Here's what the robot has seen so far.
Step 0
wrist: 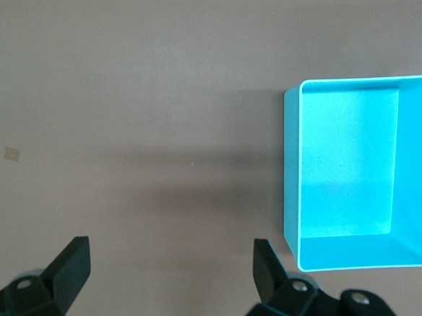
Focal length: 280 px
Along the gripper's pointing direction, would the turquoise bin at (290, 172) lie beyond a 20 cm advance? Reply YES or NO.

YES

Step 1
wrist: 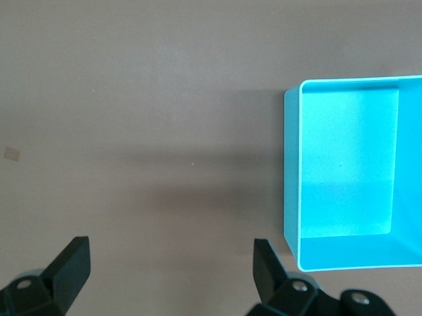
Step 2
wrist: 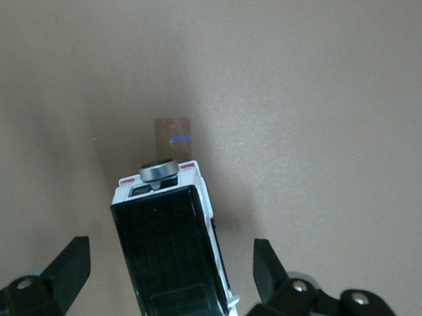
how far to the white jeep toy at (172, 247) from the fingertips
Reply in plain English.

The white jeep toy at (172, 247) is located 3.2 cm from the end effector's fingertips.

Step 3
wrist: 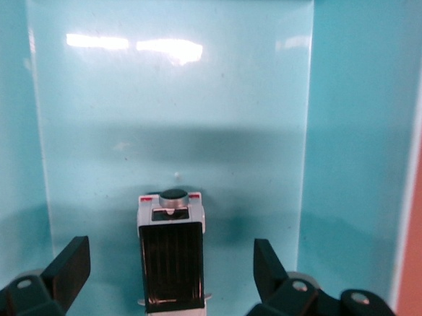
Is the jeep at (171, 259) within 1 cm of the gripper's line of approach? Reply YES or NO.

NO

